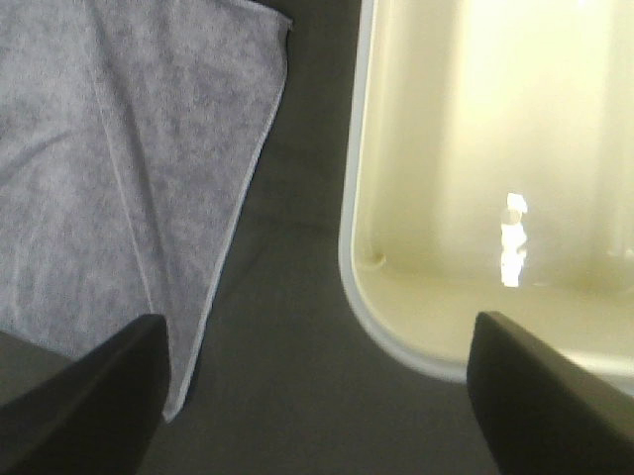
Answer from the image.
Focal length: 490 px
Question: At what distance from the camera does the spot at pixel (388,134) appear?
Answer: It's 39.6 centimetres away.

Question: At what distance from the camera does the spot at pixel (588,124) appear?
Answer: It's 38.6 centimetres away.

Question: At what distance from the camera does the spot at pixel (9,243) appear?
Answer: It's 41.9 centimetres away.

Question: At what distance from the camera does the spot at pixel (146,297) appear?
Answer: It's 40.9 centimetres away.

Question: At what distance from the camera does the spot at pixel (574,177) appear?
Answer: It's 38.6 centimetres away.

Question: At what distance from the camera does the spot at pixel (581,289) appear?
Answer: It's 38.1 centimetres away.

